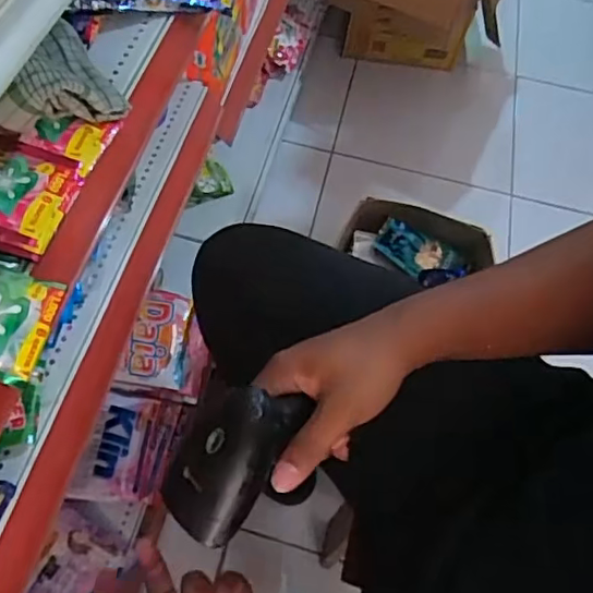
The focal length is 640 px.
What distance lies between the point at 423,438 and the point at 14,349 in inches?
12.38

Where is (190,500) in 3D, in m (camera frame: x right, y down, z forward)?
(-0.067, 0.125, 0.414)

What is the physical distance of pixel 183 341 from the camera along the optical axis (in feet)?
3.17

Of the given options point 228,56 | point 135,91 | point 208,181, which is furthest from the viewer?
point 208,181

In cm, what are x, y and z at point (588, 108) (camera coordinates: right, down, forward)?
(69.8, -45.5, 154.6)

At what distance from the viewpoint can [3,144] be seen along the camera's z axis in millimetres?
465

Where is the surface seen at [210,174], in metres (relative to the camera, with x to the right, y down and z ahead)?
(-0.156, -0.223, 1.142)

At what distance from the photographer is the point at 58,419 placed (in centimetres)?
61.7

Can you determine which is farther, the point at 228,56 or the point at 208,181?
the point at 208,181

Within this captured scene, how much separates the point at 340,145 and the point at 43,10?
1105 millimetres

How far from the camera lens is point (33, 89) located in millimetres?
434

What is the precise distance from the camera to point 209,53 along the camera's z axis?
31.23 inches

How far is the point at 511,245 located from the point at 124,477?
3.080 feet

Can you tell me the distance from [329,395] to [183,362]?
21.43 inches

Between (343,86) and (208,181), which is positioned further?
(343,86)

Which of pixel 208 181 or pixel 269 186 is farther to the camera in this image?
pixel 269 186

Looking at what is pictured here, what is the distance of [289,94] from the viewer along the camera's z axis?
1.33m

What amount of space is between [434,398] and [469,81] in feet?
4.03

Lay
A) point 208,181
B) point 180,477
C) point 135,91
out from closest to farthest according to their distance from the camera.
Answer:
point 180,477
point 135,91
point 208,181

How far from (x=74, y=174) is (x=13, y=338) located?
13.4 cm

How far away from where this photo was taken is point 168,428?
0.96 metres

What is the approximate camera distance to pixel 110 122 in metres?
0.50

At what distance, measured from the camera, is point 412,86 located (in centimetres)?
153.5
